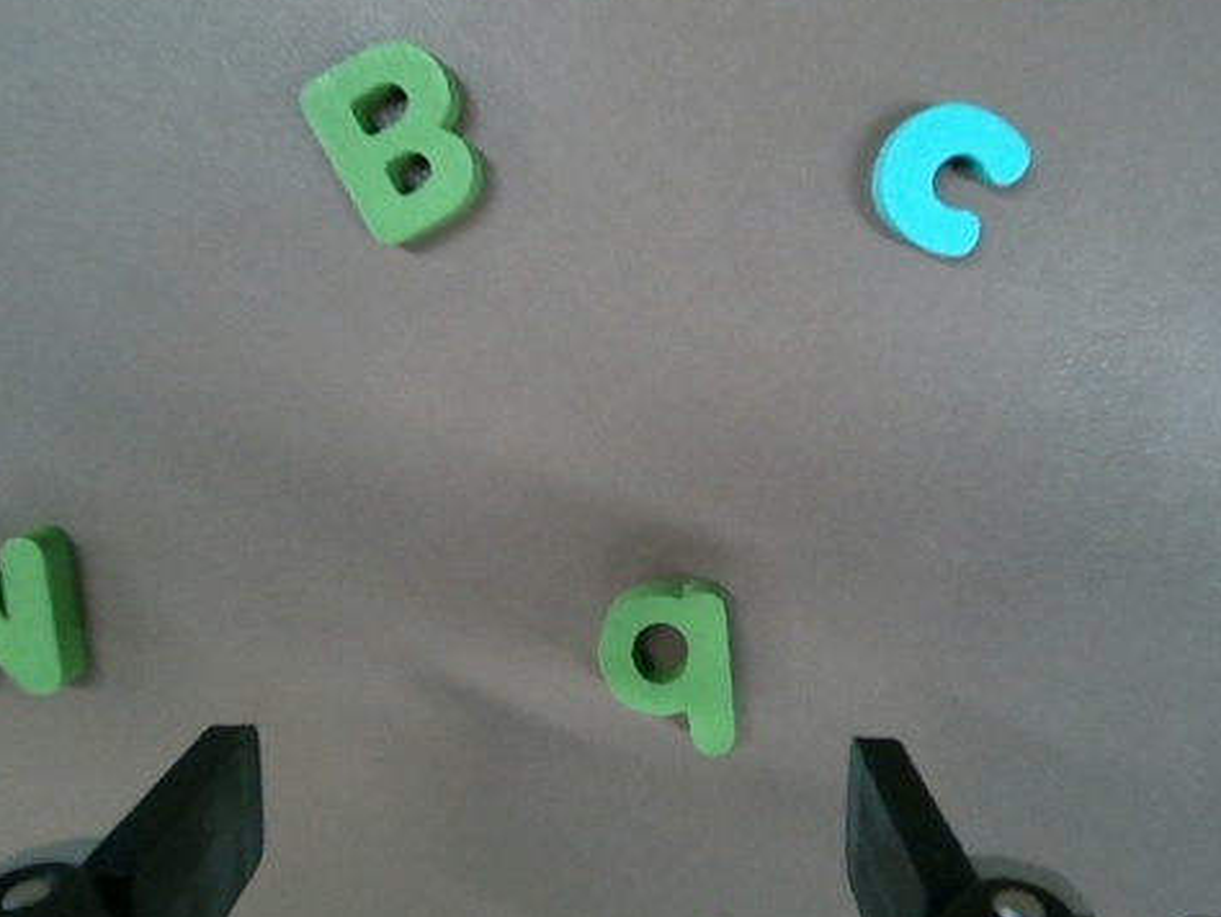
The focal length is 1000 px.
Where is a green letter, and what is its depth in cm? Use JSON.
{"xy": [379, 160], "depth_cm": 17.1}
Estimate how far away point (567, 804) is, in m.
0.20
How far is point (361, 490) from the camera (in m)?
0.19
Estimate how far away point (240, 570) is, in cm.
19.3
